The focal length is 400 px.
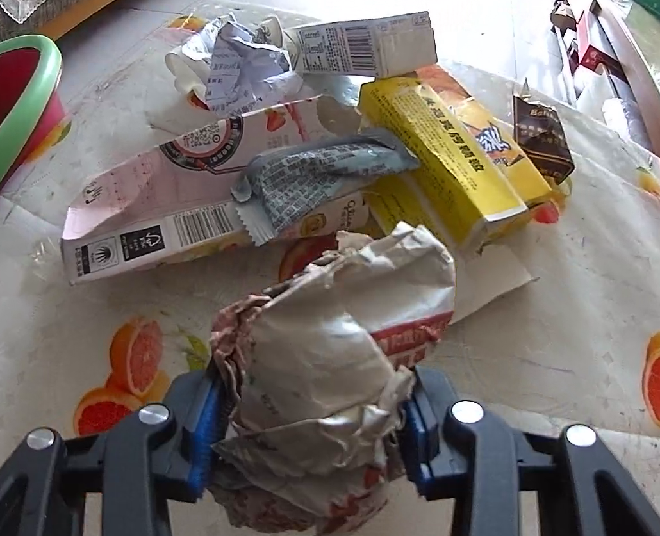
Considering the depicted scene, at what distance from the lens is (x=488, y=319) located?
204 mm

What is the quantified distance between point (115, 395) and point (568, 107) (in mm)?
433

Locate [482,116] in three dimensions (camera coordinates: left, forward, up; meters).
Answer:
(-0.100, 0.230, 0.096)

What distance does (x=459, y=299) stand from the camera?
0.201 metres

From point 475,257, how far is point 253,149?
136 mm

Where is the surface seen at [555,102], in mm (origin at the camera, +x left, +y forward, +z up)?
(-226, 318, 157)

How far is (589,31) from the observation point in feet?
2.761

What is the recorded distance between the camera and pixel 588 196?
0.260 metres

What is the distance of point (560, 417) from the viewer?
179mm

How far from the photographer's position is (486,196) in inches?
7.12

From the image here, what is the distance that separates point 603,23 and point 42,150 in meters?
1.421

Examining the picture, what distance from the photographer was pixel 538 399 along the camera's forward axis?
18.4 centimetres

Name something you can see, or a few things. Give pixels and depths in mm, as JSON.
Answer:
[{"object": "grey foil packet", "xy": [314, 177], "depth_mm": 184}, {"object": "white carton", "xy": [365, 43], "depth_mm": 201}, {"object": "dark packet", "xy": [541, 139], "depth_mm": 248}, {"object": "table", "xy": [13, 344], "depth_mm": 162}, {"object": "yellow box", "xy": [448, 152], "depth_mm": 192}]

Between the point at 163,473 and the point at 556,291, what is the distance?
0.231 m

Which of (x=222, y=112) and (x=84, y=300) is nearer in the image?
(x=84, y=300)

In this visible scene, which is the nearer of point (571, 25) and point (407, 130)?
point (407, 130)

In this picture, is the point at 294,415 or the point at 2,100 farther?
the point at 2,100

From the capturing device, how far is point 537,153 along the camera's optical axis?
9.72 inches
